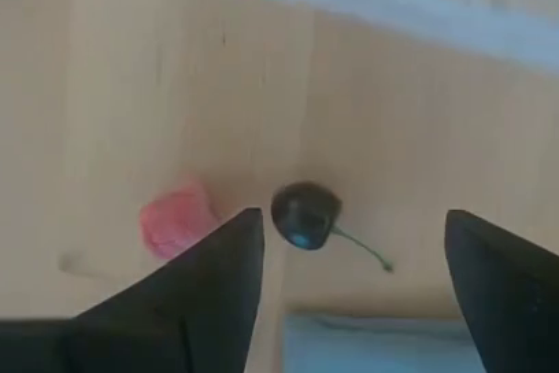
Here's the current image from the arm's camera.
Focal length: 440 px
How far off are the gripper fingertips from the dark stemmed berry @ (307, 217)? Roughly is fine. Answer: Measured at the fingertips, my distance to the dark stemmed berry @ (307, 217) is 5 cm.
